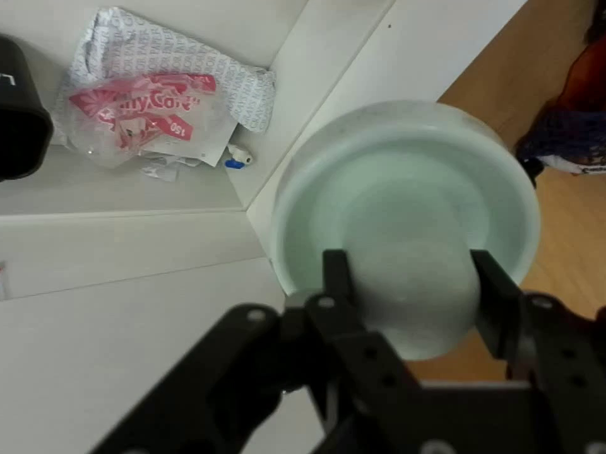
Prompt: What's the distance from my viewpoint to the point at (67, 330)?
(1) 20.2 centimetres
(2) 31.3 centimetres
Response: 2

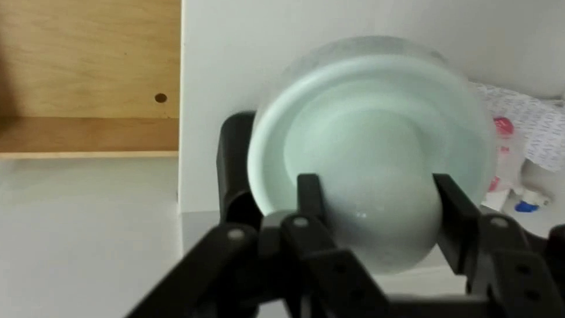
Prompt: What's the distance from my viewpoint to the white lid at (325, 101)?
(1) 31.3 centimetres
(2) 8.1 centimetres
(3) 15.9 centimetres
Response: 3

